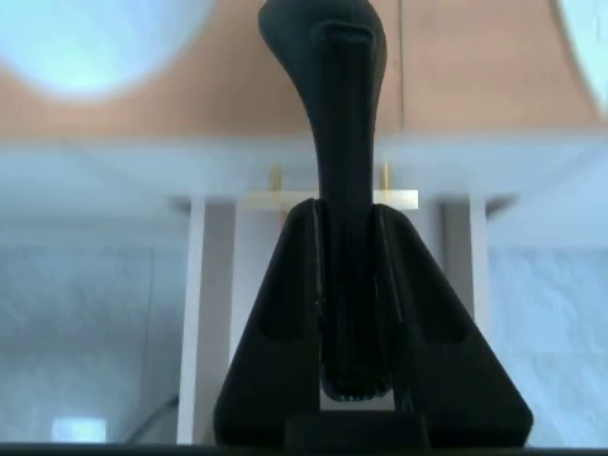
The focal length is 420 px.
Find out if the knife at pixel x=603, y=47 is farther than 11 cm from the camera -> Yes
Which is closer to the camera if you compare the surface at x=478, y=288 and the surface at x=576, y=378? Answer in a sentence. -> Of the surface at x=478, y=288 and the surface at x=576, y=378, the shallower in depth is the surface at x=478, y=288.
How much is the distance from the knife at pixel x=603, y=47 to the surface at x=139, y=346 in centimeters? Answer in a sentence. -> The distance separating the knife at pixel x=603, y=47 and the surface at x=139, y=346 is roughly 101.2 cm.
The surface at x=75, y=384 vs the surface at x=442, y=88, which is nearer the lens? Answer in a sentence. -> Looking at the surface at x=75, y=384 and the surface at x=442, y=88, the camera sits closer to the surface at x=442, y=88.
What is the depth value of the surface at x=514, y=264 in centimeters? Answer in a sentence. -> The picture puts the surface at x=514, y=264 at a depth of 89.8 cm.
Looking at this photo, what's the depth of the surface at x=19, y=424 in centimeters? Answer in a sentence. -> The surface at x=19, y=424 appears at a camera distance of 101.3 cm.
